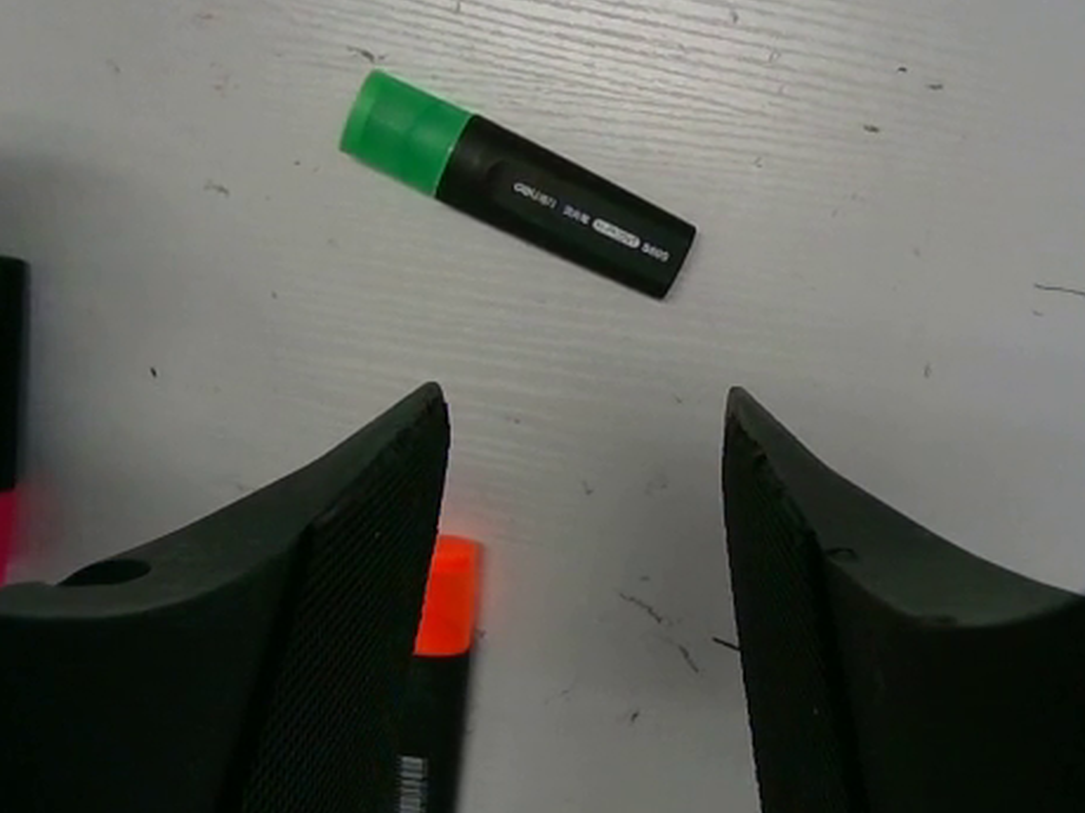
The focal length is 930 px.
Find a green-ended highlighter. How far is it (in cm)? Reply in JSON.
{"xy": [409, 135], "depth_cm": 26.3}
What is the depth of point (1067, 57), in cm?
26.7
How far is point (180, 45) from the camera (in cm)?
28.0
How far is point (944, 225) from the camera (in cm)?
27.3
